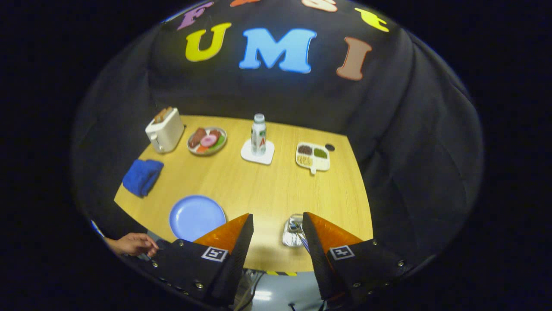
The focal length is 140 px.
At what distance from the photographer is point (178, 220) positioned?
33.8 centimetres

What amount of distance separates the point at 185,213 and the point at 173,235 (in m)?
0.110

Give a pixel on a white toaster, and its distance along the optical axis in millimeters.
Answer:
(165, 129), 466 millimeters

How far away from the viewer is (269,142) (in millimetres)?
658

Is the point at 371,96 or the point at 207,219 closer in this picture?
the point at 207,219

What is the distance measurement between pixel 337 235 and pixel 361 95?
2.325 ft

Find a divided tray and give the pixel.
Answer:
(313,156)

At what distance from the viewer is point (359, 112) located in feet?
1.989

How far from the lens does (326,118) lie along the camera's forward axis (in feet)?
2.262

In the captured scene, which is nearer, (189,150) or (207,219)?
(207,219)

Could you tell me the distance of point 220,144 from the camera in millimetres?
611

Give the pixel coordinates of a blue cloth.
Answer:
(142, 176)

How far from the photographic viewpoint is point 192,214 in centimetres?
37.0

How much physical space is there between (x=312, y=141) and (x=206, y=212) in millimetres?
610

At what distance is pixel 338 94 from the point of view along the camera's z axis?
1.838ft

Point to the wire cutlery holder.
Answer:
(294,231)

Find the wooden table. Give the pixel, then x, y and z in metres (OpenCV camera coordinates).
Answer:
(258, 190), at (-0.073, 0.118, 0.486)

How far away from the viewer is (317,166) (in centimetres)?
57.4

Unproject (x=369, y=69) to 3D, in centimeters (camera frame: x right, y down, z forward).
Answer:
(40.6, -47.4, 40.5)

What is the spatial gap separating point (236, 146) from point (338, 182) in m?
0.489

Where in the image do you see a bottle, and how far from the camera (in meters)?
[258,134], 0.497 meters

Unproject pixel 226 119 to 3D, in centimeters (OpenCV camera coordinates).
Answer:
(-32.4, -28.9, 78.9)
